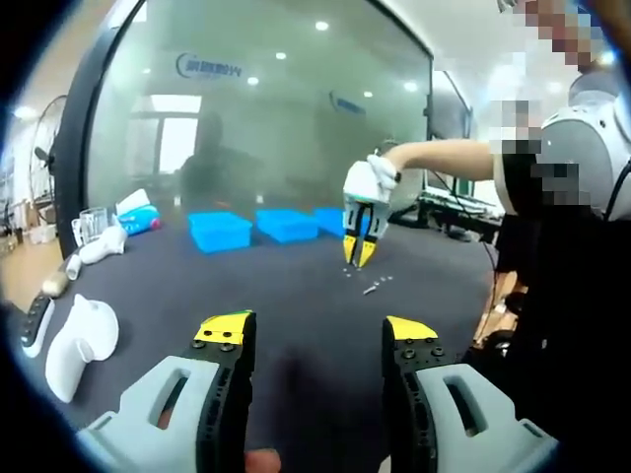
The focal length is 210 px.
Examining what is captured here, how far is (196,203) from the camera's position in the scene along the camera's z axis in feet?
1.92

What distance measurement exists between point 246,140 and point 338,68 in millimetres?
568

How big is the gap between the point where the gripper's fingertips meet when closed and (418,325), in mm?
62

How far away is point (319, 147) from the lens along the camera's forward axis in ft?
2.68

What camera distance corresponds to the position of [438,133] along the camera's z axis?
0.74 m

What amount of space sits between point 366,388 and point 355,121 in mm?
1009

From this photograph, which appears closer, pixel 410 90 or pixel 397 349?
pixel 397 349

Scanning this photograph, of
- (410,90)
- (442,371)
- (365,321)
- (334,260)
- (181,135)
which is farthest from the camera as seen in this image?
(410,90)

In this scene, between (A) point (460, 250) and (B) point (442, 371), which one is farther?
(A) point (460, 250)

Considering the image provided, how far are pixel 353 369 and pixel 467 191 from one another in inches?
59.65

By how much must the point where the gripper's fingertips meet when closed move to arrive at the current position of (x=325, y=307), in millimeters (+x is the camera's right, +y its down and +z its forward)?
(8, 48, 127)

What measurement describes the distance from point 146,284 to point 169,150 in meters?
0.47

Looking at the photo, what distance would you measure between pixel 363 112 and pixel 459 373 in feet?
3.55

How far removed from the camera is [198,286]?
25.3 centimetres

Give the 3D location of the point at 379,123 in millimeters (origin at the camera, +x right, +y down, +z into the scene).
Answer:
(309, -574, 993)

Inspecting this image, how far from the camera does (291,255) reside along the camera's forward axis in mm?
417

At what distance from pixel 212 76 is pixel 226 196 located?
1.417 feet

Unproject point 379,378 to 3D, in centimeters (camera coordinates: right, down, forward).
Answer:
(4.9, 12.8, 14.2)

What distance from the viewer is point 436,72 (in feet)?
2.05

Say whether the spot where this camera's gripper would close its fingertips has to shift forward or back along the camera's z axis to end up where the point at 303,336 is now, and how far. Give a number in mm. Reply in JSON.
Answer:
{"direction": "forward", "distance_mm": 69}

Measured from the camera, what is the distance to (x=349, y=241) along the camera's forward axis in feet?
1.29

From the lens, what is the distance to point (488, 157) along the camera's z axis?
0.29 metres

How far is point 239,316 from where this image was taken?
92 mm

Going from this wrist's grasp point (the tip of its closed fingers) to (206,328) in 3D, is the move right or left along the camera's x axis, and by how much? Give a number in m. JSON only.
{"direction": "left", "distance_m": 0.049}

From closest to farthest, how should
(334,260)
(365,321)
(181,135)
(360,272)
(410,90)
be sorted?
(365,321), (360,272), (334,260), (181,135), (410,90)

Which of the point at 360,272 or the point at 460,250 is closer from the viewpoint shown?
the point at 360,272

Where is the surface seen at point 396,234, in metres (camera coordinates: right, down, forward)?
(0.264, 0.014, 0.704)
